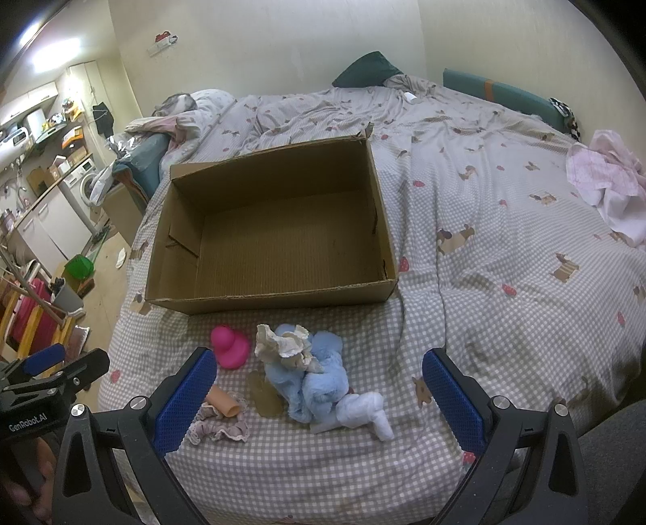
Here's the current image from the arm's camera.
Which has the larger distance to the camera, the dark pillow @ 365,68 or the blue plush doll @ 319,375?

dark pillow

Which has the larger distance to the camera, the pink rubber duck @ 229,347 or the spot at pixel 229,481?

pink rubber duck @ 229,347

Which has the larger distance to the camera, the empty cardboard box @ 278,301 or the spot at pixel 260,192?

spot at pixel 260,192

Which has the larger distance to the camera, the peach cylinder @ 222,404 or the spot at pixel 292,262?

spot at pixel 292,262

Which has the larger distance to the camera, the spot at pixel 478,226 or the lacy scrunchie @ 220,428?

spot at pixel 478,226

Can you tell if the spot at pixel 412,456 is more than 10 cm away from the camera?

Yes.

